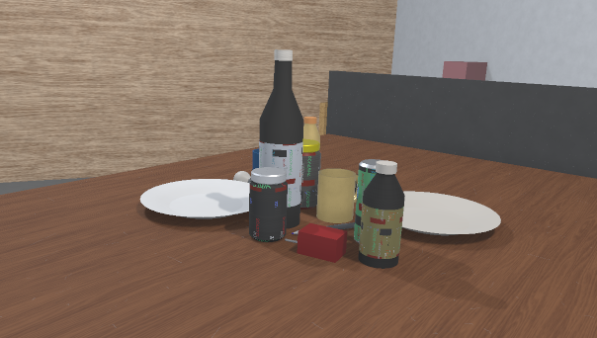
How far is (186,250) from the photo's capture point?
28.26 inches

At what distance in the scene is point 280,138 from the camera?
0.78 metres

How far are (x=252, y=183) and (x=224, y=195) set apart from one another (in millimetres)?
252

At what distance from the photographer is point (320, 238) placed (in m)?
0.70

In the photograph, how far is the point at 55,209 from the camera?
0.88 m

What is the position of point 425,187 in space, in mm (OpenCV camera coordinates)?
(300, 43, 1116)

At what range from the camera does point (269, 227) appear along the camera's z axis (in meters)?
0.75

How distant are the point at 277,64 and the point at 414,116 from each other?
2.917ft

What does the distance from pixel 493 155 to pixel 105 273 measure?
1170 millimetres

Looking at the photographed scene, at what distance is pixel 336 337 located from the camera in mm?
512

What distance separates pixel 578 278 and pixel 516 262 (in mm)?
83

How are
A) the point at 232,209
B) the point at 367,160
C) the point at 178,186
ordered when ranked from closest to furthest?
the point at 367,160 < the point at 232,209 < the point at 178,186

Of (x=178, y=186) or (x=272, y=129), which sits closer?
(x=272, y=129)

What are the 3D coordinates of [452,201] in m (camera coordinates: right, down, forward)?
(0.313, 0.066, 0.962)

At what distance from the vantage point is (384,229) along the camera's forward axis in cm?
66.7

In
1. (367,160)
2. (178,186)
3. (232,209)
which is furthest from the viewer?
(178,186)

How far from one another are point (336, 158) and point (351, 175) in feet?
1.64

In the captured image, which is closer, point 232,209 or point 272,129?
point 272,129

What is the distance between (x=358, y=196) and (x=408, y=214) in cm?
19.5

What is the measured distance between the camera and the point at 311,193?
36.12 inches

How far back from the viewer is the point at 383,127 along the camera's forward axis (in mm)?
1644

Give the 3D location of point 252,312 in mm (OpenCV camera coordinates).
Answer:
(-54, 170, 554)
